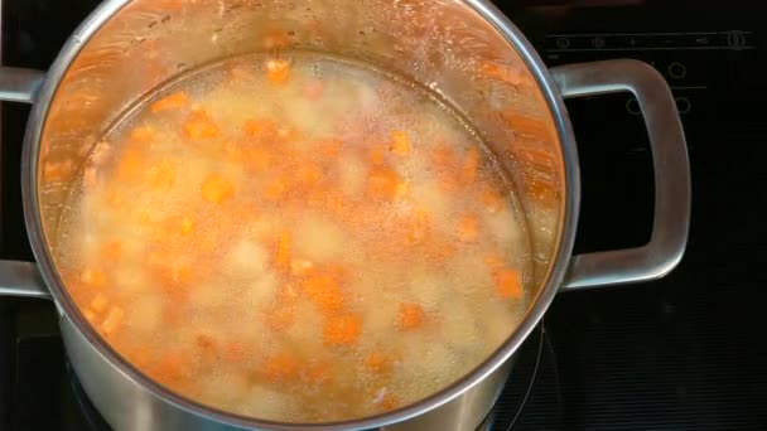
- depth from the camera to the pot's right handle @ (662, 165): 66.4 cm.
